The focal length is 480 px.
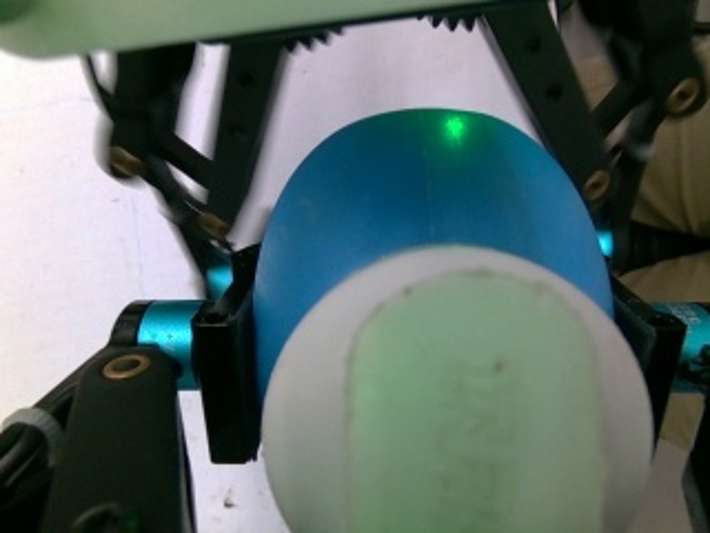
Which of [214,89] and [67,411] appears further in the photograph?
[214,89]

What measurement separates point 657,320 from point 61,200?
384mm

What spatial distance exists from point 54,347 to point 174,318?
328 mm

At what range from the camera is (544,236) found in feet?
0.246

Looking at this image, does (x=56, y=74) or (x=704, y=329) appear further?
(x=56, y=74)

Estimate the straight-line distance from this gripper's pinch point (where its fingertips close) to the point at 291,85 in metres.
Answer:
0.259

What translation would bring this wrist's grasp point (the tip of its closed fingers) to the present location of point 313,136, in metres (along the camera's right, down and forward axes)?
(-0.042, -0.096, 0.215)

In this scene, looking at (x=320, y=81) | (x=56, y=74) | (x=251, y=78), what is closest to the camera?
(x=251, y=78)

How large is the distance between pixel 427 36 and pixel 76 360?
13.18 inches

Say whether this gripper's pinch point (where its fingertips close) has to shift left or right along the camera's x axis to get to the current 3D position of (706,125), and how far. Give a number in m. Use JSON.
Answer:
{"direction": "right", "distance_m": 0.288}

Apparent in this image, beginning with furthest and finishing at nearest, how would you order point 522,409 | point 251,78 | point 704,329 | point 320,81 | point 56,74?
1. point 56,74
2. point 320,81
3. point 251,78
4. point 704,329
5. point 522,409

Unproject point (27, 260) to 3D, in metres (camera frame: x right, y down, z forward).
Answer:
(-0.238, -0.004, 0.357)

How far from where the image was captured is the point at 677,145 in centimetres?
41.3

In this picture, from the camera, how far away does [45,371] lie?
0.357 metres

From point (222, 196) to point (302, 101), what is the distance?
0.223 m

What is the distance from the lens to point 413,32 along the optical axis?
12.52 inches

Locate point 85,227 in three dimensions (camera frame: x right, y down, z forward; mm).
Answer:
(-193, -28, 351)

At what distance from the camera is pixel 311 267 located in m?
0.078

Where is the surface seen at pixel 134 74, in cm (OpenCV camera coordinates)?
(-5.1, -4.4, 11.2)

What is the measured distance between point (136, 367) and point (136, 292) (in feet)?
0.972

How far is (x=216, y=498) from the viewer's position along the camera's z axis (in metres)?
0.343

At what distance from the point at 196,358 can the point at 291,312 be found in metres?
0.020

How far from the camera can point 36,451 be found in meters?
0.067

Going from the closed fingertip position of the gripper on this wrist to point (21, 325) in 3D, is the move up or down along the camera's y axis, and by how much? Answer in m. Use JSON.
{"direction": "down", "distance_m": 0.035}

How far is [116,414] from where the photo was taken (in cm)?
6.5

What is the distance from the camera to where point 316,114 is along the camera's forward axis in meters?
0.328
